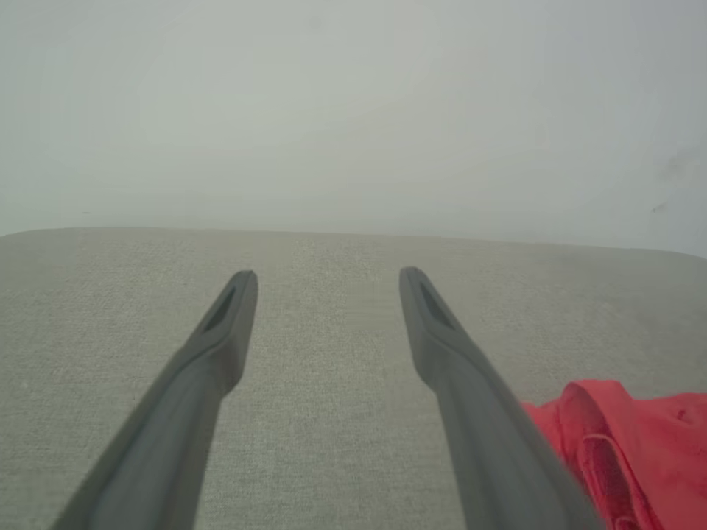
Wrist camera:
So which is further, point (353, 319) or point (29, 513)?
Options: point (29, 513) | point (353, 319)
point (353, 319)
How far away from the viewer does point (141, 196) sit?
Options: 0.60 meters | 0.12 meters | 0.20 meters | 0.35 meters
0.60 meters
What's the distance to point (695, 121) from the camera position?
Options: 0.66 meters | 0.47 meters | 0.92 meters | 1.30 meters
0.66 meters
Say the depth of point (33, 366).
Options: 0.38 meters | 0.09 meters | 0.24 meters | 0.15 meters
0.24 meters
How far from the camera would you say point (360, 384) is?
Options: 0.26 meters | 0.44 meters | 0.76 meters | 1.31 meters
0.26 meters
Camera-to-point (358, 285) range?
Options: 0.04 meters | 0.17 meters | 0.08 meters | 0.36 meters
0.36 meters
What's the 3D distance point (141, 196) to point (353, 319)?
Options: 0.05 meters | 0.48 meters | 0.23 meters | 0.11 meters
0.48 meters
